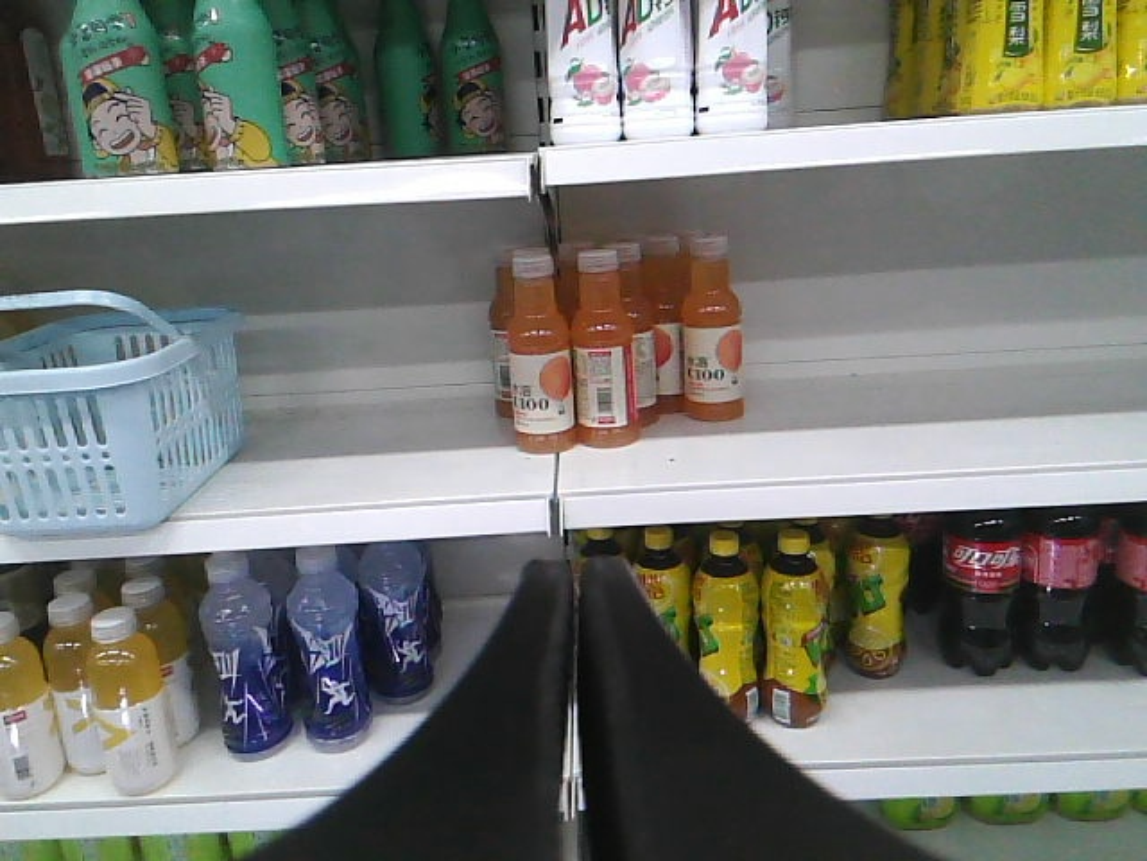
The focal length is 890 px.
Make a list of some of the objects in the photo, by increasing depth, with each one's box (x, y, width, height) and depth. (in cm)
1. green bottle: [61, 0, 118, 178], 71.0 cm
2. green bottle: [192, 0, 98, 170], 72.4 cm
3. light blue plastic basket: [0, 291, 242, 245], 73.2 cm
4. yellow package: [1045, 0, 72, 108], 75.8 cm
5. green bottle: [143, 0, 65, 172], 76.1 cm
6. yellow package: [957, 0, 88, 113], 76.5 cm
7. green bottle: [262, 0, 64, 165], 81.5 cm
8. orange juice bottle: [507, 248, 70, 206], 87.0 cm
9. orange juice bottle: [572, 249, 68, 199], 87.4 cm
10. yellow bottle: [43, 594, 61, 181], 88.6 cm
11. green bottle: [298, 0, 71, 163], 90.8 cm
12. yellow bottle: [122, 576, 77, 168], 91.5 cm
13. orange juice bottle: [606, 240, 52, 187], 92.0 cm
14. orange juice bottle: [681, 235, 63, 187], 93.5 cm
15. dark cola bottle: [1016, 506, 88, 165], 93.7 cm
16. dark cola bottle: [939, 509, 84, 167], 94.1 cm
17. green bottle: [441, 0, 66, 154], 94.5 cm
18. green bottle: [375, 0, 66, 158], 95.5 cm
19. orange juice bottle: [642, 233, 44, 180], 97.4 cm

